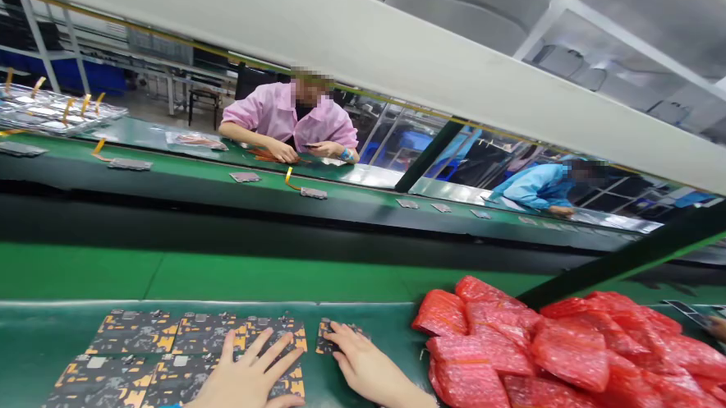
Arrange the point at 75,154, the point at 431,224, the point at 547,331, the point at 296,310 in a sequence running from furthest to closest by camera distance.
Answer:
1. the point at 431,224
2. the point at 75,154
3. the point at 547,331
4. the point at 296,310

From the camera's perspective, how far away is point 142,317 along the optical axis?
0.30 meters

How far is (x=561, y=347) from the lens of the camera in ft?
1.47

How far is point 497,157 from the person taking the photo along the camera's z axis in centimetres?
432.6

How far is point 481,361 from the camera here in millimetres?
419

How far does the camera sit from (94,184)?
50.1cm

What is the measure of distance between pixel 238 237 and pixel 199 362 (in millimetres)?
318

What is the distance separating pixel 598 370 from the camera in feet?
1.37

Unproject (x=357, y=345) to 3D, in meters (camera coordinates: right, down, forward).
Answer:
(-0.006, 0.269, 0.346)

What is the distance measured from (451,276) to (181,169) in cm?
85.7

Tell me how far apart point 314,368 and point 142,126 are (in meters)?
1.12

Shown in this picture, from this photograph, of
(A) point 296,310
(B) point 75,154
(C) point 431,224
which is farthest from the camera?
(C) point 431,224

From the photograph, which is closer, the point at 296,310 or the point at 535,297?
the point at 296,310

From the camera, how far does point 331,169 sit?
4.188ft

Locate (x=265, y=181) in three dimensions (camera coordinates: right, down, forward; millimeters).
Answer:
(-322, -97, 844)

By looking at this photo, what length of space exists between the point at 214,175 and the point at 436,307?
0.75m

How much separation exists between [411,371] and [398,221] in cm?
60.7

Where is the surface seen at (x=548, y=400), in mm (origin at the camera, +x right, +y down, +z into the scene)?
(278, 393, 399)

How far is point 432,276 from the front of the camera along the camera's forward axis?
26.74 inches

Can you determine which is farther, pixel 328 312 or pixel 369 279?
pixel 369 279

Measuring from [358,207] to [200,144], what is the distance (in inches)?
25.07

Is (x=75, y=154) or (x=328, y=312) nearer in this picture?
(x=328, y=312)

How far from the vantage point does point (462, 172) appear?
3981 mm
